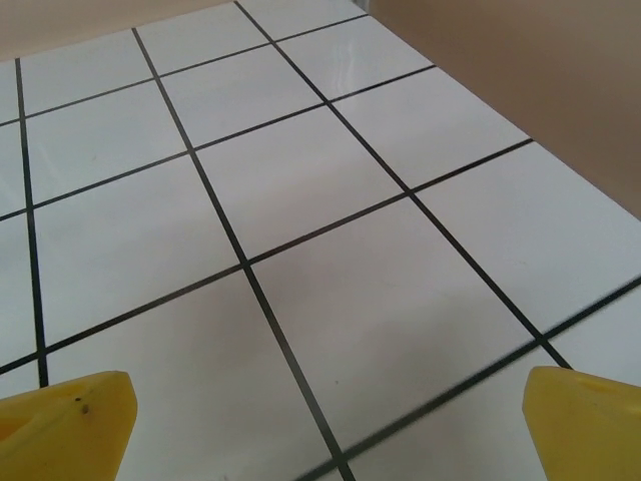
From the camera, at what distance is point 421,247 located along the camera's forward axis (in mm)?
202

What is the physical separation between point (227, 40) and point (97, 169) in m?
0.168

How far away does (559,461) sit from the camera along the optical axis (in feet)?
0.265

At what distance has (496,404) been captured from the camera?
0.511 ft

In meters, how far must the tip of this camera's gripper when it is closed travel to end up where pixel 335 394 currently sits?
0.073

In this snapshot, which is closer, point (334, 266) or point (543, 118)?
point (334, 266)

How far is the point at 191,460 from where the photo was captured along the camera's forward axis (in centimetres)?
14.9

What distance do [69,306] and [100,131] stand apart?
13.8cm

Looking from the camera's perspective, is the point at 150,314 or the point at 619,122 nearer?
the point at 150,314

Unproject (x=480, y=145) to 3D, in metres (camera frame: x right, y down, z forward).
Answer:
(0.099, -0.061, 0.245)

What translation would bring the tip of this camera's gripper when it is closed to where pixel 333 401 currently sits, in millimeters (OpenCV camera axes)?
(3, 29, 66)

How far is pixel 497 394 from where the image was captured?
0.158 m

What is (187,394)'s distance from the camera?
0.164 m

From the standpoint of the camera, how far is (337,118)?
10.49 inches

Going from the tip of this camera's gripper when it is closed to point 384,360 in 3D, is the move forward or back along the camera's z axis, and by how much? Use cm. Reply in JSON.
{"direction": "forward", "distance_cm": 7.5}

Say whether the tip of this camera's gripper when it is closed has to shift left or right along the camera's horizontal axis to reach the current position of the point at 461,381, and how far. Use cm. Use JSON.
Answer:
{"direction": "right", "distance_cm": 5.6}

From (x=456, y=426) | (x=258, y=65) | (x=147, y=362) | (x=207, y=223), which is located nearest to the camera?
(x=456, y=426)

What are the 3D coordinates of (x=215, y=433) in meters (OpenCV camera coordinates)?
(-0.041, 0.074, 0.154)

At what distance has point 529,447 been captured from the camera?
0.147m

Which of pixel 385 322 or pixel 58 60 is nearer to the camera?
pixel 385 322

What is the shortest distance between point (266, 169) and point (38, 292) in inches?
5.37

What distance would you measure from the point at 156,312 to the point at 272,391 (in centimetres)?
6.9

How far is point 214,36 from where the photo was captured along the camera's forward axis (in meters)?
0.345

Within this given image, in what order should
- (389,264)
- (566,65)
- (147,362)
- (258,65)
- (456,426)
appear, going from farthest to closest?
(258,65), (566,65), (389,264), (147,362), (456,426)

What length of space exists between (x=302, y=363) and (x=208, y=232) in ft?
0.294

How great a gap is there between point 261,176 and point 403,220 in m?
0.088

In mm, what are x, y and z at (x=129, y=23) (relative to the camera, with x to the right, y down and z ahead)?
(-179, -207, 367)
